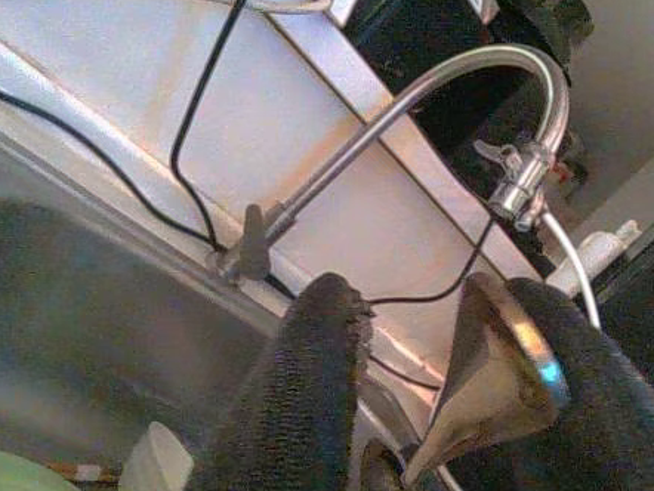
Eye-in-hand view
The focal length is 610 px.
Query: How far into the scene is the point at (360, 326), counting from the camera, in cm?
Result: 8.4
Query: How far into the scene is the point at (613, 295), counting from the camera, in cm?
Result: 65.3
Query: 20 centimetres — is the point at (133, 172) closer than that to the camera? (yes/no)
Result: no
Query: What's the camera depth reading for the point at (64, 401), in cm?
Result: 52.8
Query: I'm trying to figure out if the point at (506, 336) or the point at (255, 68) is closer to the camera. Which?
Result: point at (506, 336)
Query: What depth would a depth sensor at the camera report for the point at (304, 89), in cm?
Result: 57.8
